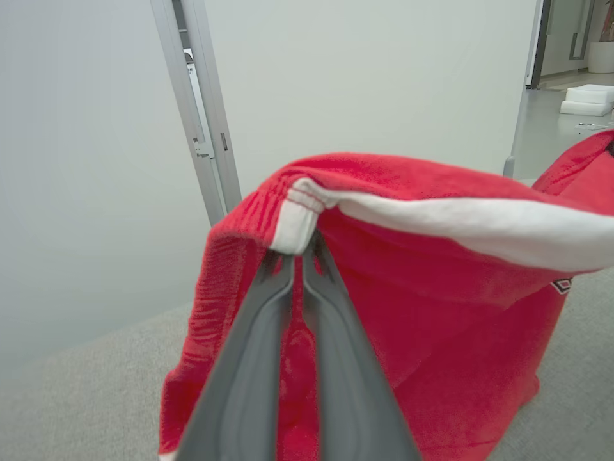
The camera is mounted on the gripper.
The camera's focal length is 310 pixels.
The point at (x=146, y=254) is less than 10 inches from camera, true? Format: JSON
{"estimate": false}
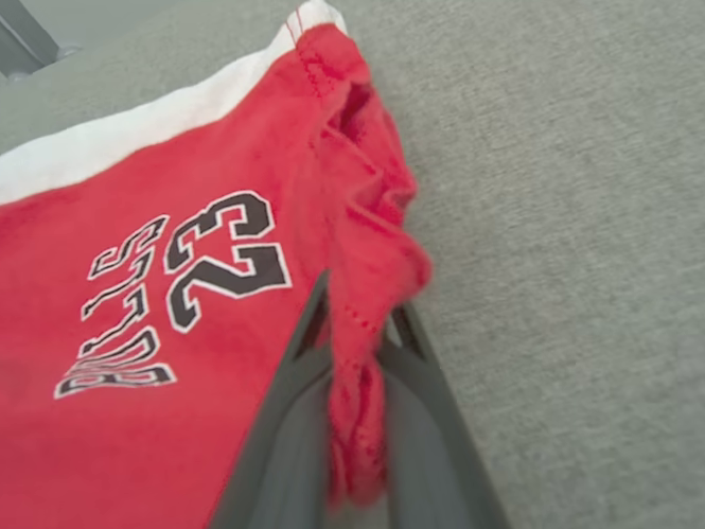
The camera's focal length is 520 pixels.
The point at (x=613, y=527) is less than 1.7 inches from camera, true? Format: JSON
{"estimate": false}
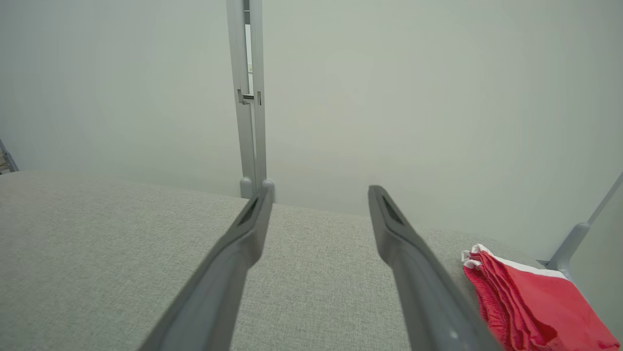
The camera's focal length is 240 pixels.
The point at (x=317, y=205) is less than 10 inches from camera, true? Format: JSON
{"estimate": false}
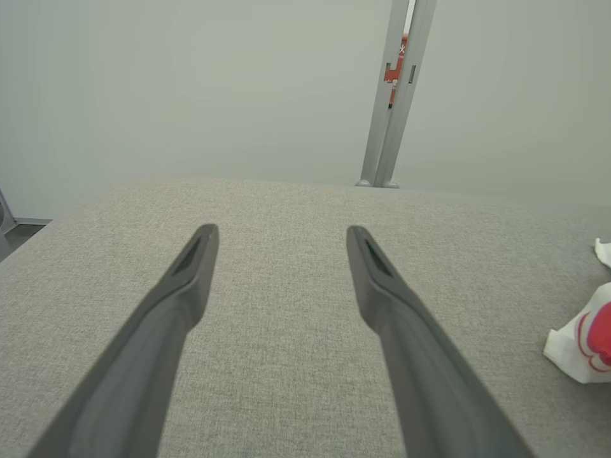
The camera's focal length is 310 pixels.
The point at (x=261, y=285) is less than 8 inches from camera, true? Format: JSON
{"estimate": false}
